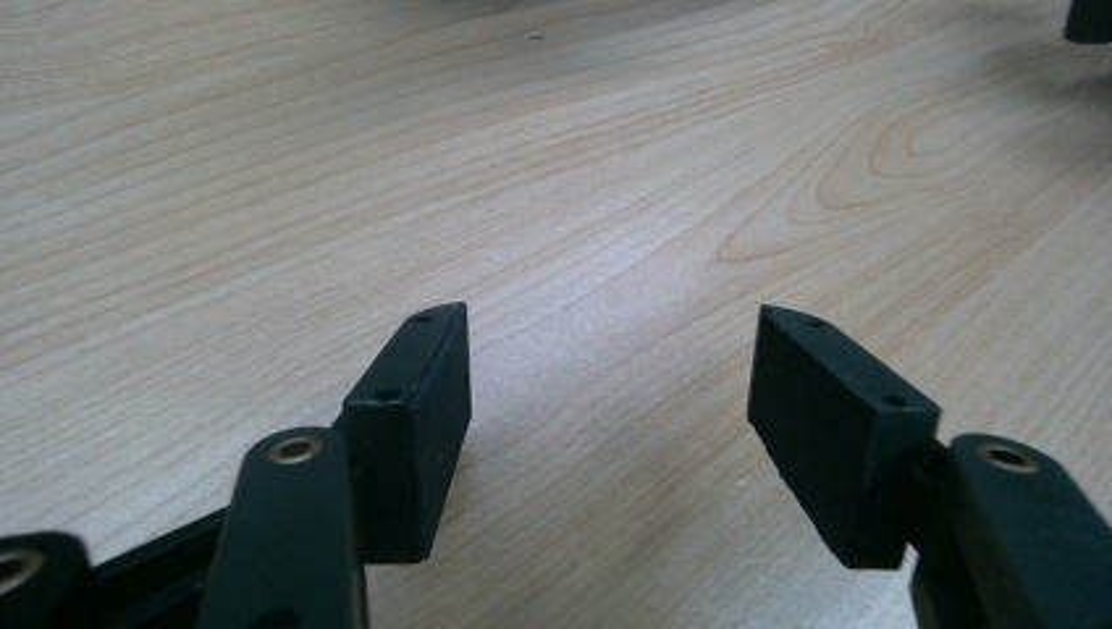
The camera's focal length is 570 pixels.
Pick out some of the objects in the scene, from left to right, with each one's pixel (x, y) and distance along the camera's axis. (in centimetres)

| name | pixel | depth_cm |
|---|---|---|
| black object | [310, 507] | 6.6 |
| black object | [1000, 535] | 6.1 |

